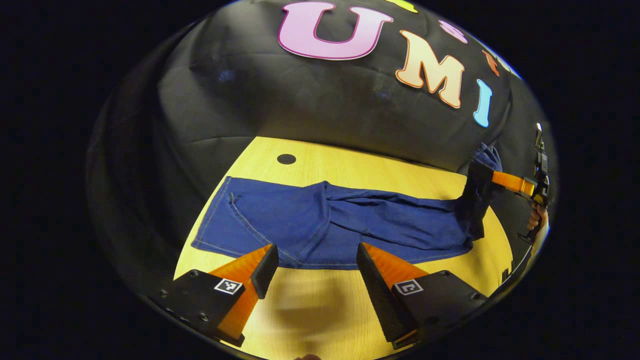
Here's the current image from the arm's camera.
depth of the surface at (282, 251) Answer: 22.6 cm
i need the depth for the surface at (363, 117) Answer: 45.3 cm
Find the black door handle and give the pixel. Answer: Not in frame
